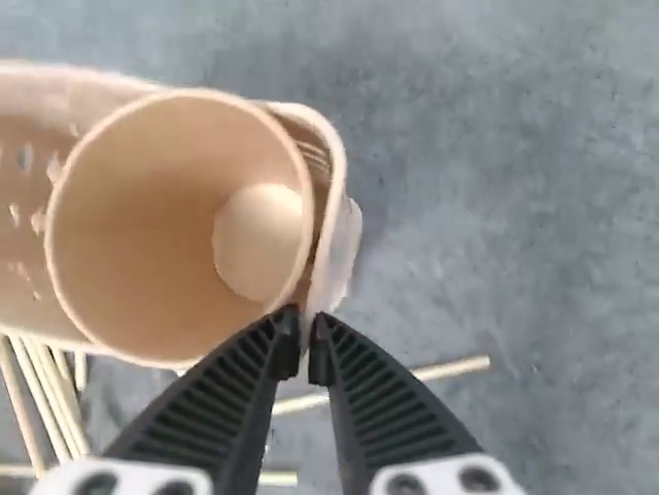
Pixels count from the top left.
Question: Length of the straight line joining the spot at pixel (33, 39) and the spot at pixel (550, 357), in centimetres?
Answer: In the real scene, the spot at pixel (33, 39) and the spot at pixel (550, 357) are separated by 37.8 cm, point to point.

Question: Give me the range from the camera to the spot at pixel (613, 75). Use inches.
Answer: The distance from the camera to the spot at pixel (613, 75) is 11.0 in.

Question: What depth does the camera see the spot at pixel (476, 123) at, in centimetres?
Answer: The distance between the lens and the spot at pixel (476, 123) is 28.3 cm.

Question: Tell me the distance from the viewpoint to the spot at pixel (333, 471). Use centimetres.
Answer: The distance from the camera to the spot at pixel (333, 471) is 28.1 cm.

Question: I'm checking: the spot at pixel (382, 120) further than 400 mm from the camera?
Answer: no

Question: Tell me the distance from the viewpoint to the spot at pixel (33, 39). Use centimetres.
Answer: The range from the camera to the spot at pixel (33, 39) is 29.6 cm.

